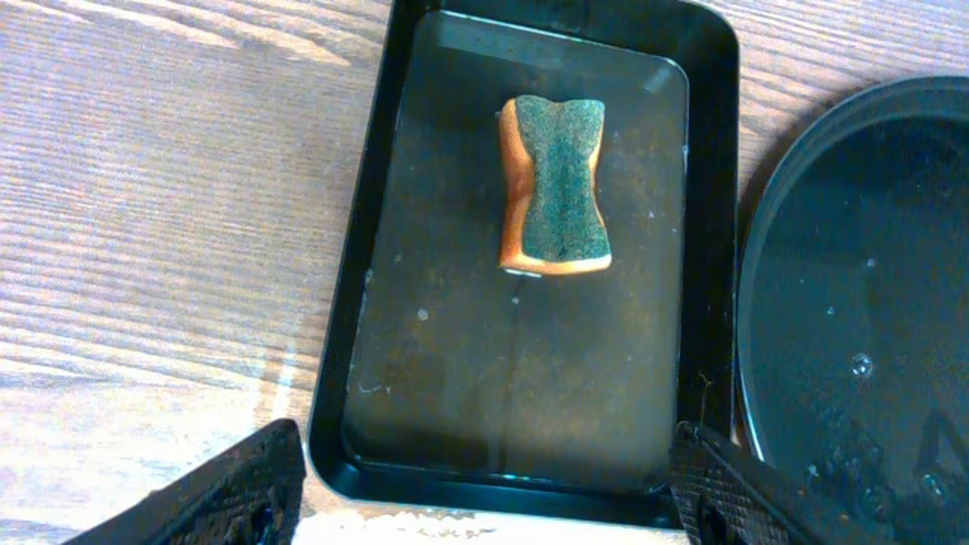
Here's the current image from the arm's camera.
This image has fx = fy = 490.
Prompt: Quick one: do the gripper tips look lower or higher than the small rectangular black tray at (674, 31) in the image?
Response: The gripper tips are lower in the image.

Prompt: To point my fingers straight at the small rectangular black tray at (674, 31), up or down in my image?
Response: I'd say up.

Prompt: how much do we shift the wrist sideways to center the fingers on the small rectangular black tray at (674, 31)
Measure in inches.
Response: That's 4.2 inches right.

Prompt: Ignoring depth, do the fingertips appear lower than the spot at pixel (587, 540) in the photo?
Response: No.

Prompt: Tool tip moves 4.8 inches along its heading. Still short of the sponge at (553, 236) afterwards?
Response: Yes.

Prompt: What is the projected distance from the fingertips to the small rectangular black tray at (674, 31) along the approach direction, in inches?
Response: Looks like 9.7 inches.

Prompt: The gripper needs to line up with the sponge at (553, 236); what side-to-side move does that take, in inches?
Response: It's 1.3 inches right.

